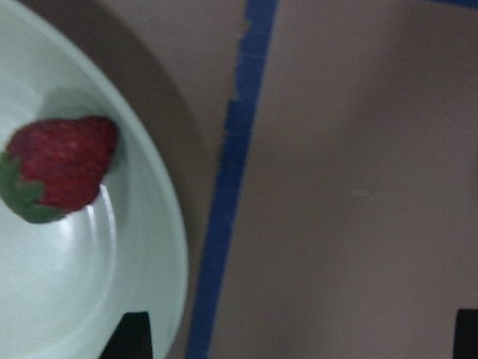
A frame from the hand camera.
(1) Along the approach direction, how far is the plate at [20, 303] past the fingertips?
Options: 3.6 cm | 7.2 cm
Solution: 3.6 cm
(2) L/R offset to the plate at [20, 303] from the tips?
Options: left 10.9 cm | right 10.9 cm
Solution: left 10.9 cm
